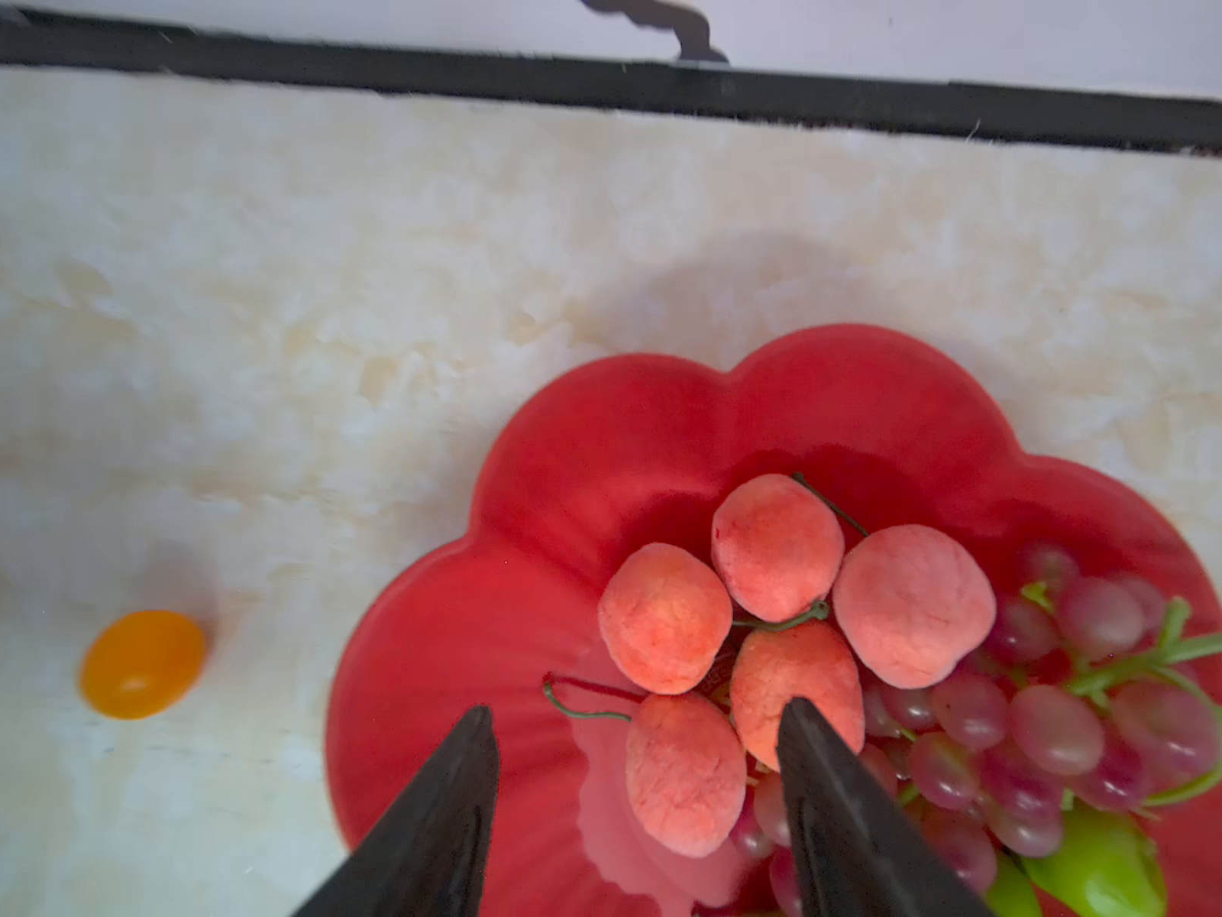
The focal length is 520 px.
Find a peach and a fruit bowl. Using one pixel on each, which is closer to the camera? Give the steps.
Peach: at (914, 594), depth ≈ 13.9 cm
Fruit bowl: at (614, 463), depth ≈ 16.5 cm
Depths: 13.9 < 16.5
Closer: peach
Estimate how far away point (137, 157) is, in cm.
22.5
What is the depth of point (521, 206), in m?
0.217
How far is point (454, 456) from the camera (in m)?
0.203
